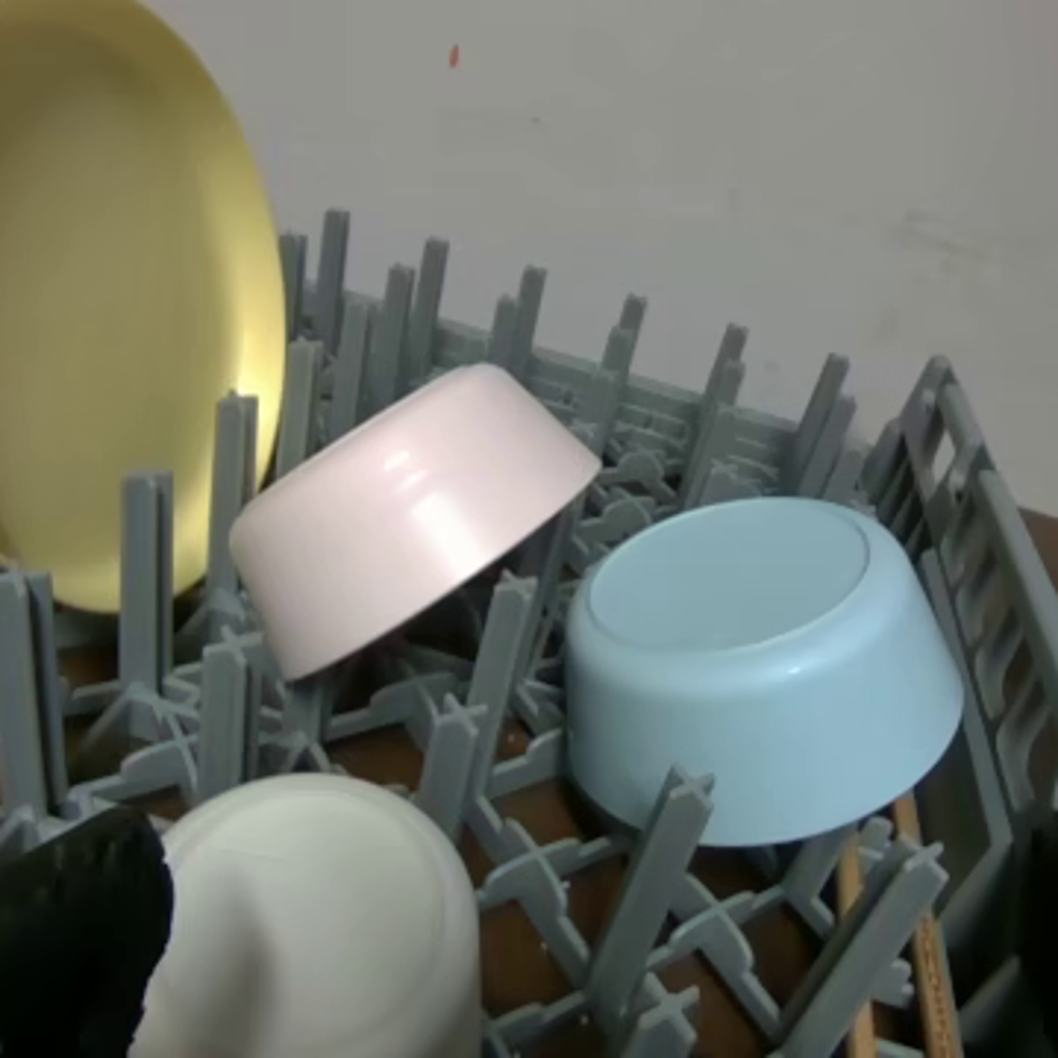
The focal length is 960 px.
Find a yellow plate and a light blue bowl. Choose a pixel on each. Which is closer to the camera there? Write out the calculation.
Yellow plate: at (66, 292), depth ≈ 29.6 cm
Light blue bowl: at (759, 659), depth ≈ 23.8 cm
Depths: 23.8 < 29.6
Answer: light blue bowl
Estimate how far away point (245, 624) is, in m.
0.331
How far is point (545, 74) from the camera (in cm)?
54.4
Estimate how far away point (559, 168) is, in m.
0.566
